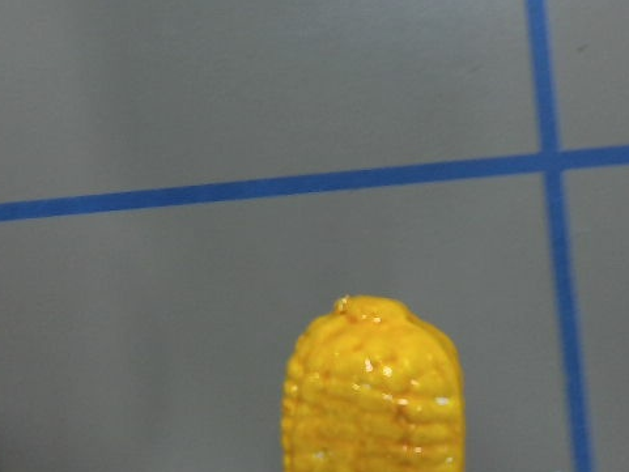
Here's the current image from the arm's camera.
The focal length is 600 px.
> distance from the surface at (494, 12) to the surface at (394, 162)?
About 9.2 centimeters.
> What's the camera depth reading for the surface at (467, 85)?
About 31.1 centimeters.
> I want to know how far the surface at (259, 94) is from the surface at (552, 236).
About 17.0 centimeters.
